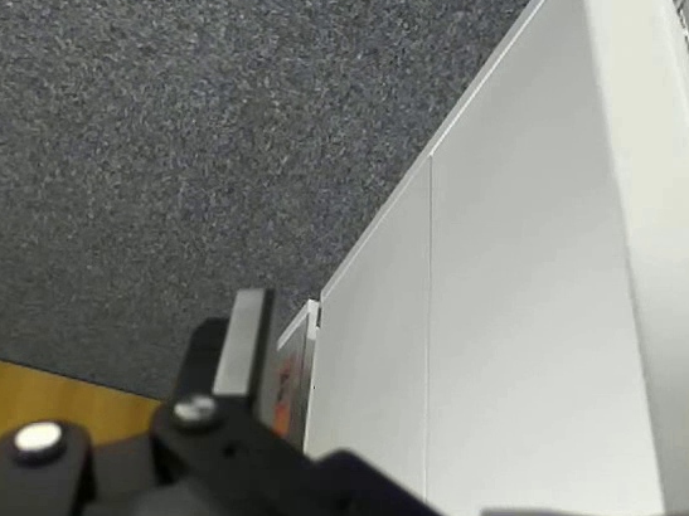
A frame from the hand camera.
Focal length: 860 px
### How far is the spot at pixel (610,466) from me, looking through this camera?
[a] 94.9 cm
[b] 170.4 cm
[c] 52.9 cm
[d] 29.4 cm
[a] 94.9 cm

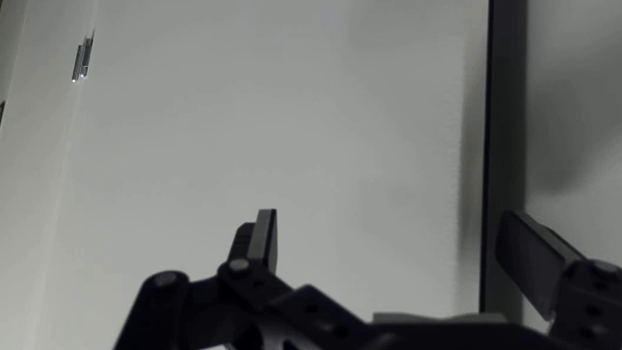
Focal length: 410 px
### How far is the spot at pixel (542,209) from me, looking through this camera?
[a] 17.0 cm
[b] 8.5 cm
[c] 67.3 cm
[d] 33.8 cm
[a] 17.0 cm

